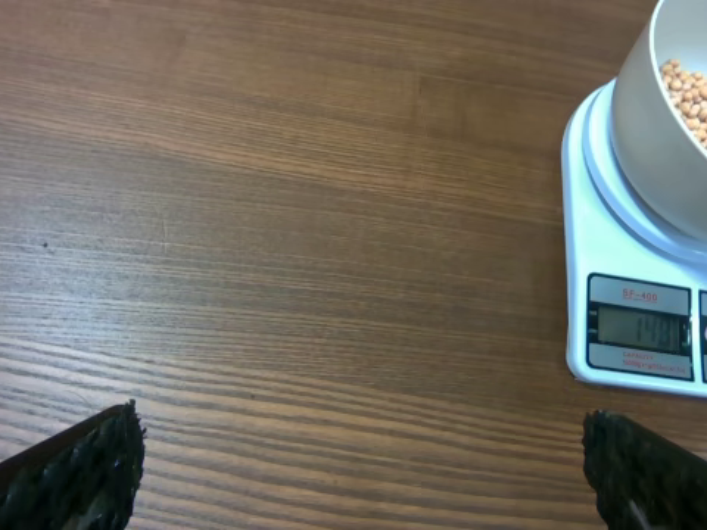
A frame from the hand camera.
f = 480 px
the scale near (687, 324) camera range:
28.0 cm
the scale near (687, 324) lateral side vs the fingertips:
right
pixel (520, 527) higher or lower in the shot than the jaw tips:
lower
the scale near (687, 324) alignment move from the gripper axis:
18.4 cm to the right, 8.2 cm down
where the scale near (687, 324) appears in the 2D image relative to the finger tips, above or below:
above
